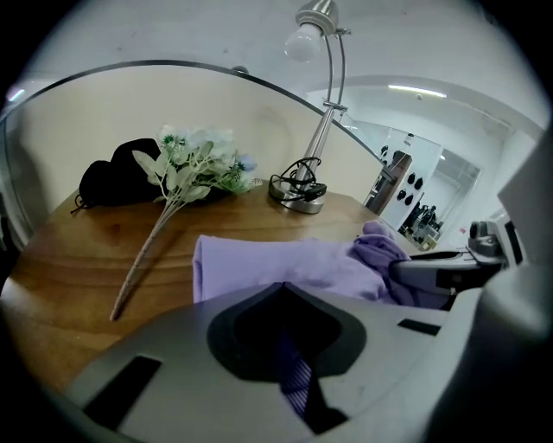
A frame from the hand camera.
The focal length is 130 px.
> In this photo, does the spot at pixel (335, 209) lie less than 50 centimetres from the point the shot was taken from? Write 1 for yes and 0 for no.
1
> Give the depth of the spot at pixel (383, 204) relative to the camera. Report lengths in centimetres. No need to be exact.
111 centimetres.
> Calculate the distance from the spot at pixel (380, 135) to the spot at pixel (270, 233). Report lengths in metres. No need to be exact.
3.98 metres.
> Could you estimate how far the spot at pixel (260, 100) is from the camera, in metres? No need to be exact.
0.26 metres.
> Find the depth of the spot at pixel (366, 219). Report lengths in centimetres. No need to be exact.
42 centimetres.
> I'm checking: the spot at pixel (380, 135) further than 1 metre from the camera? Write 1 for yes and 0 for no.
1
